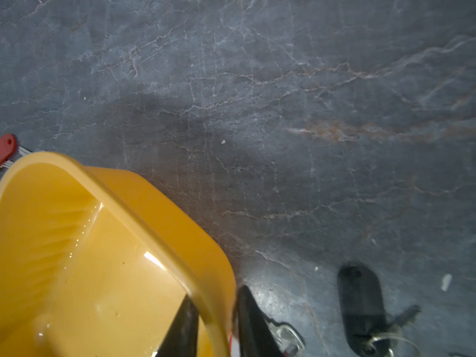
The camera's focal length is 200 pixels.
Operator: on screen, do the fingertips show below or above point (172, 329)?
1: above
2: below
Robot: 1: above
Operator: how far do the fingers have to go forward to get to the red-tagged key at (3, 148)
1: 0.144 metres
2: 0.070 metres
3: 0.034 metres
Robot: 1: 0.144 metres
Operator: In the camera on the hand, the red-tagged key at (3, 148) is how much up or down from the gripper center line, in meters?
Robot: Up by 0.017 metres.
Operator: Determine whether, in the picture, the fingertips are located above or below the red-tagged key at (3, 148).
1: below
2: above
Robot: 1: below
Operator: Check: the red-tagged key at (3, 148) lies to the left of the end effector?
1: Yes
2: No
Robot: 1: Yes
